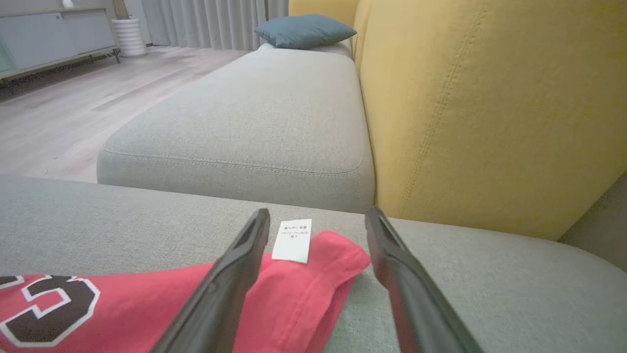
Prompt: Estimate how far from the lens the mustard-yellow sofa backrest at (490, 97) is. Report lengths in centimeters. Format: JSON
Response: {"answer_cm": 26.4}

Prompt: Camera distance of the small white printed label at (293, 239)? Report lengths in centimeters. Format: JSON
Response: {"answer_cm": 17.5}

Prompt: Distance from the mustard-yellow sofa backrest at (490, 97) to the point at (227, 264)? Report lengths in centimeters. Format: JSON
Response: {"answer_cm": 32.1}

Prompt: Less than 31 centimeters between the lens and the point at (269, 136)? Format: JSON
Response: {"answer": false}

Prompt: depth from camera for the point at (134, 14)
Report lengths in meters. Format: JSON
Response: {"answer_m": 2.835}

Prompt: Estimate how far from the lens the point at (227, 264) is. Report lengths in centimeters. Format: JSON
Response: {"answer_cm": 7.7}

